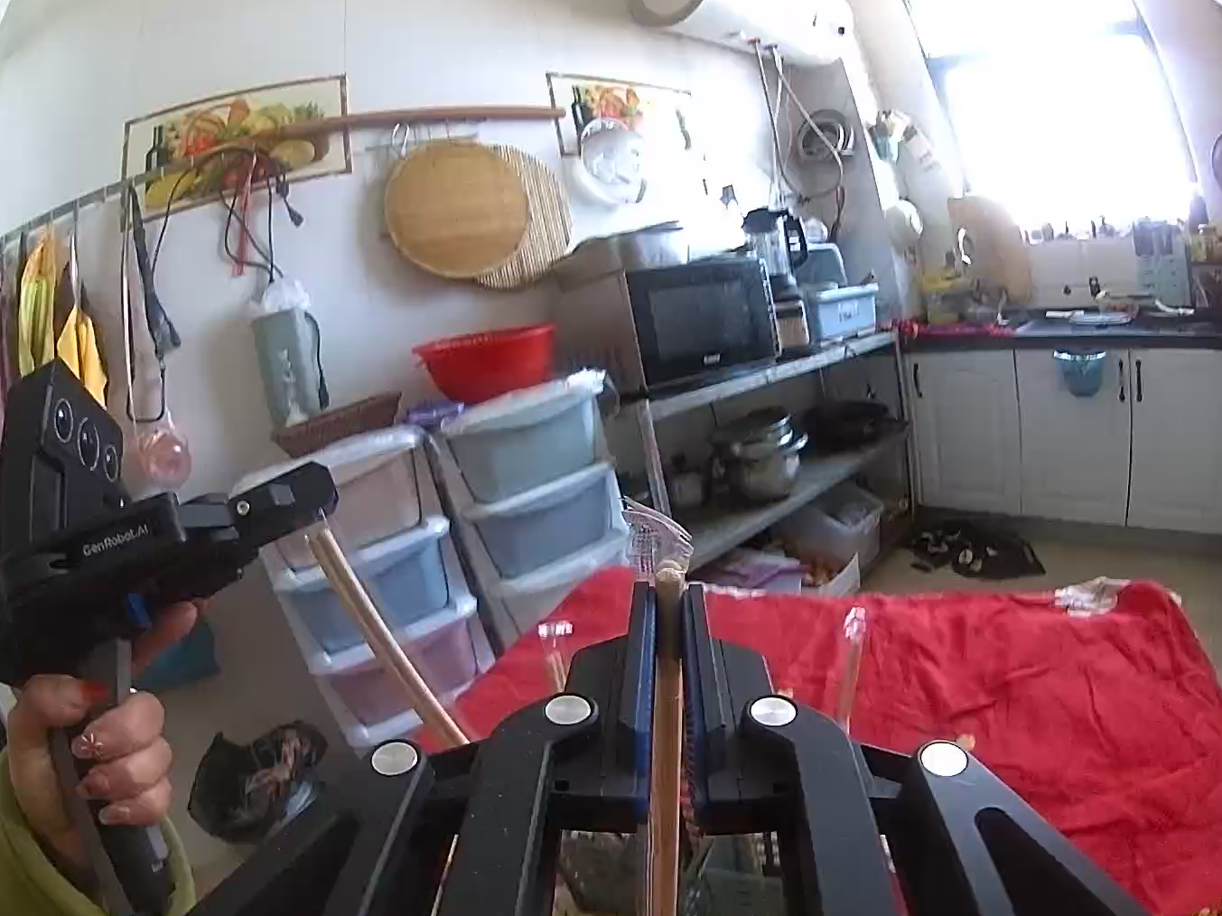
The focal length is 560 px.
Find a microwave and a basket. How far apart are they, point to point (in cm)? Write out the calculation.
Microwave: at (694, 321), depth ≈ 119.4 cm
Basket: at (368, 415), depth ≈ 86.2 cm
Difference across the image ≈ 62.5 cm
Depth difference = 119.4 − 86.2 = 33.2 cm
Distance = √(difference across the image² + depth difference²) = √(62.5² + 33.2²) = 70.8 cm
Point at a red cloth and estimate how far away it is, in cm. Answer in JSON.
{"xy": [1105, 721], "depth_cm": 31.0}
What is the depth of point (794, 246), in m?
1.47
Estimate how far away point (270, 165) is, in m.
0.86
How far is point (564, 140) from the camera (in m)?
1.35
